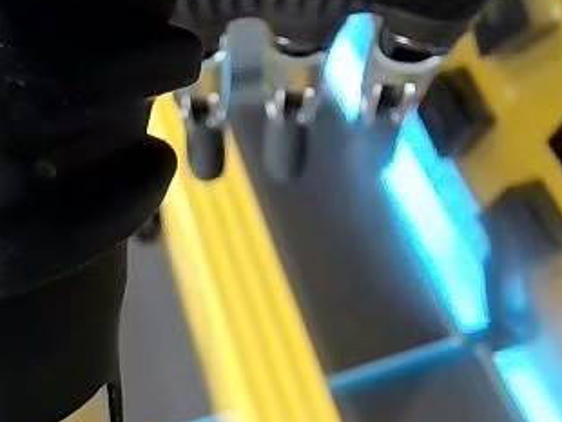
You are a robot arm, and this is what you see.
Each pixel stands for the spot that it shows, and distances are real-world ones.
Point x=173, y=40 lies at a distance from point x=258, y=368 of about 0.314 m.
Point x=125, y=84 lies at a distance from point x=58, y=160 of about 0.011 m.
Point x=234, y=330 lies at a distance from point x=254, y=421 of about 0.058 m.
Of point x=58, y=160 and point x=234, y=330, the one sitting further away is point x=234, y=330.
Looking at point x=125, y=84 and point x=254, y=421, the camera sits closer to point x=125, y=84.
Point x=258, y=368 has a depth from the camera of 0.355 m.
